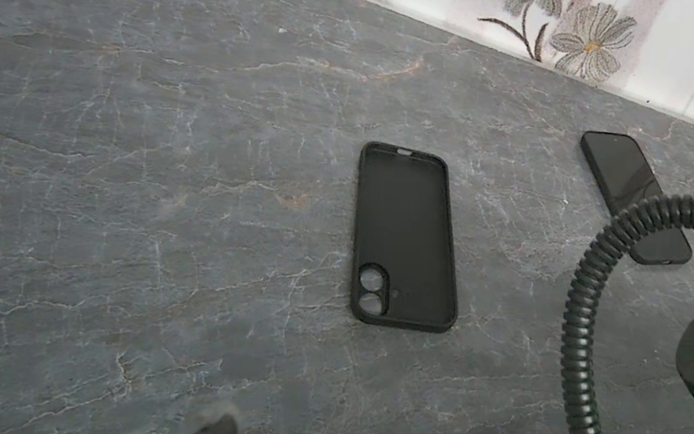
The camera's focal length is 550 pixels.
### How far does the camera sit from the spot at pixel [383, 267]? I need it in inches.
Looks like 15.7 inches.

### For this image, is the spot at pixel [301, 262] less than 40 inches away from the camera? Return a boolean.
true

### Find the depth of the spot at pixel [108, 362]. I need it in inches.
Close to 13.3 inches.

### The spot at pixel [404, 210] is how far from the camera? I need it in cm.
The depth is 43.0 centimetres.

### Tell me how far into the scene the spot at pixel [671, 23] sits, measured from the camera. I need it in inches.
The camera is 22.8 inches from the spot at pixel [671, 23].

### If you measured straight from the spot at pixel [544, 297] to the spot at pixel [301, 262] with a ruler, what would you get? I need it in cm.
It's about 18.6 centimetres.

